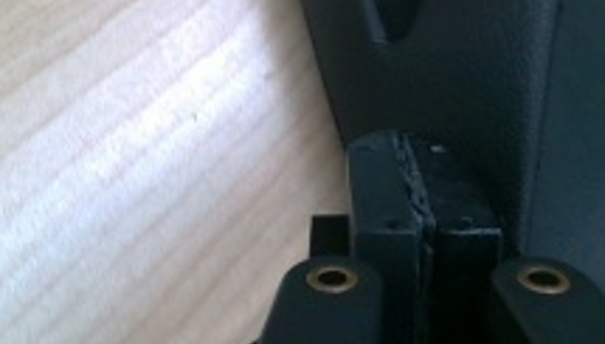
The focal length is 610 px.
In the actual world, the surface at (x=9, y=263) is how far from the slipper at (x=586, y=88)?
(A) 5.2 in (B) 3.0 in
A
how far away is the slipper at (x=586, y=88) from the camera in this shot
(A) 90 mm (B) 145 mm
B
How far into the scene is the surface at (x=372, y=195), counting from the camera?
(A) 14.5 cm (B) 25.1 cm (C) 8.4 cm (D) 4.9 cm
C
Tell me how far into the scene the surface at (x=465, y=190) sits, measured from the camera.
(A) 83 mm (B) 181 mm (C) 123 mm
A
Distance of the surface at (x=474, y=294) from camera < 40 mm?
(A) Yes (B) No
B
